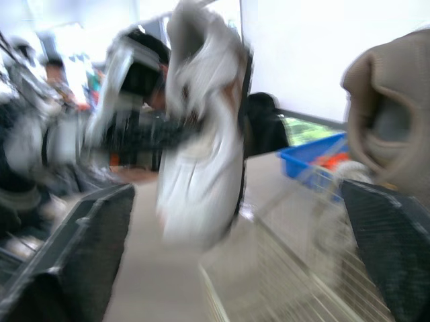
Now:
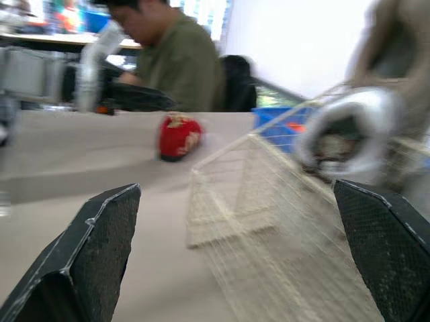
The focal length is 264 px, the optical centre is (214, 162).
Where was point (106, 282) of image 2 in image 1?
on the gripper
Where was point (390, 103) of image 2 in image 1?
hidden
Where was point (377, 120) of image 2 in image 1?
hidden
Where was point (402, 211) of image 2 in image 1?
on the gripper
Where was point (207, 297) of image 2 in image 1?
out of view
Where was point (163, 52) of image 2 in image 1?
hidden
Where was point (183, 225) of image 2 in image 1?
[213, 310]
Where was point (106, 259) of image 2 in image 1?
on the gripper
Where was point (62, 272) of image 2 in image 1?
on the gripper
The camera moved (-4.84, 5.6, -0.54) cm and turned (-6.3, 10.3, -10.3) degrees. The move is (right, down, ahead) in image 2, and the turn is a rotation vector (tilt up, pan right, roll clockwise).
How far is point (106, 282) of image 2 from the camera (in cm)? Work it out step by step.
Same point in image 1: it moves with the camera, so can't triangulate
Depth by eye ~ 7.0 cm
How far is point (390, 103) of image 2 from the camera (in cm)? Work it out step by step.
Same point in image 1: hidden, so can't triangulate
Depth by eye ~ 17.2 cm
